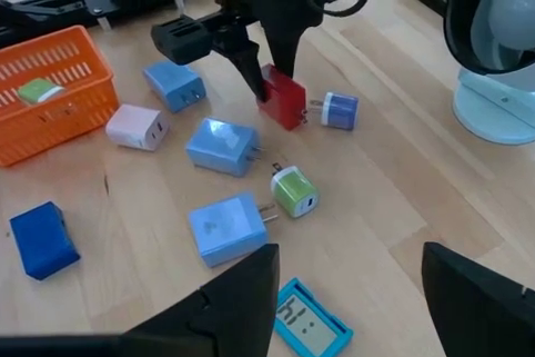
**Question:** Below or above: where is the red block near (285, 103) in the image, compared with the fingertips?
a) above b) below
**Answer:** a

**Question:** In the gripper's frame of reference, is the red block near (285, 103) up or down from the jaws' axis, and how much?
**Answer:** up by 1.5 centimeters

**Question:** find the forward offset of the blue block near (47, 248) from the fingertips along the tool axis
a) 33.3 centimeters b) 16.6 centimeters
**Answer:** b

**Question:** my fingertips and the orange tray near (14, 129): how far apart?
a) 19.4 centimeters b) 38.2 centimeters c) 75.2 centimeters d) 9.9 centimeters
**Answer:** b

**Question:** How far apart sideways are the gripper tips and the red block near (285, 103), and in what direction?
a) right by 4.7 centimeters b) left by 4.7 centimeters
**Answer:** b

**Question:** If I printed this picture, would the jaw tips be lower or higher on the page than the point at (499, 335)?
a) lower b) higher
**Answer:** b

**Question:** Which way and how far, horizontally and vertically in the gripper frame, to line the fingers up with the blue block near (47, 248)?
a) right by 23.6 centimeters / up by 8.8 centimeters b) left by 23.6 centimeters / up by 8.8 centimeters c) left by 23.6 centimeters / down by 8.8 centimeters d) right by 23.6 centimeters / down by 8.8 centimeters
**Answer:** c

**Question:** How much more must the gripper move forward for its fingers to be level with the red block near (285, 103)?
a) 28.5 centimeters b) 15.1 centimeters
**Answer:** a

